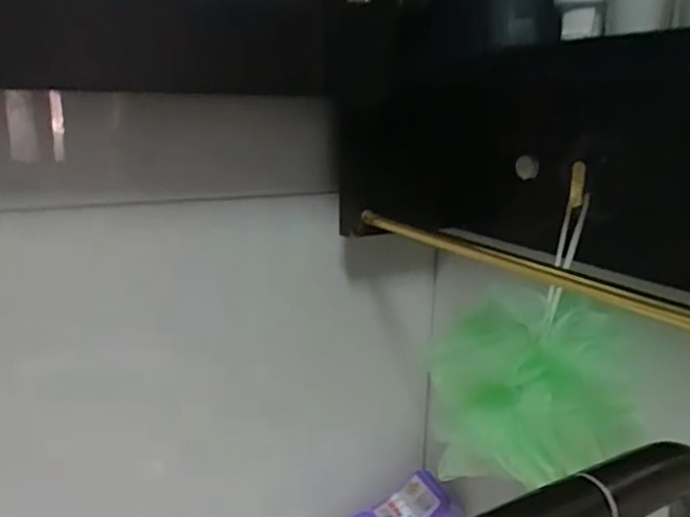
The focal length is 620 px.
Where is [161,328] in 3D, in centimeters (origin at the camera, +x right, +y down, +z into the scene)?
(-15.3, 5.8, 51.9)

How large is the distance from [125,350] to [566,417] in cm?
34.4

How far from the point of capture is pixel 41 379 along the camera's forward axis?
47.7 centimetres

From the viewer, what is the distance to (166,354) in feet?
1.760

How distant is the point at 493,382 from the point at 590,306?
0.247ft

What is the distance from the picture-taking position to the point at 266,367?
58.1 cm

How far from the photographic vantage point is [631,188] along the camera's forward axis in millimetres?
393

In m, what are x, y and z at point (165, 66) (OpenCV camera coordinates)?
(-0.142, -0.152, 0.490)

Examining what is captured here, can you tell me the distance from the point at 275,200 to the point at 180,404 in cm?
22.1

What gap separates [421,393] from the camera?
23.73 inches

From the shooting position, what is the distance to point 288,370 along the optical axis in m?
0.586

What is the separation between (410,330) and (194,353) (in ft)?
0.647

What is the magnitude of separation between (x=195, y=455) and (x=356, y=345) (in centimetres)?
18.5

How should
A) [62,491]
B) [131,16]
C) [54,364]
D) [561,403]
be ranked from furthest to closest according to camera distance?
[62,491] → [54,364] → [131,16] → [561,403]

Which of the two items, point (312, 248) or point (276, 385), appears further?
point (276, 385)

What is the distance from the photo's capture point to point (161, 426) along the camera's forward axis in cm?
56.6

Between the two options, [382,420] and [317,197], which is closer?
[317,197]

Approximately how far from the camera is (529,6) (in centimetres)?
39.0

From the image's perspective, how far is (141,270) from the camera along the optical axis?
473 millimetres

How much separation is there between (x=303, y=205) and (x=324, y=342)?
5.86 inches

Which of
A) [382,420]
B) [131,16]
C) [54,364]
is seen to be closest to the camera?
[131,16]

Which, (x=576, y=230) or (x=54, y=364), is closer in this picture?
(x=576, y=230)

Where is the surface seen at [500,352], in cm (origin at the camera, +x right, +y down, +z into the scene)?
(9.6, 5.8, 38.1)
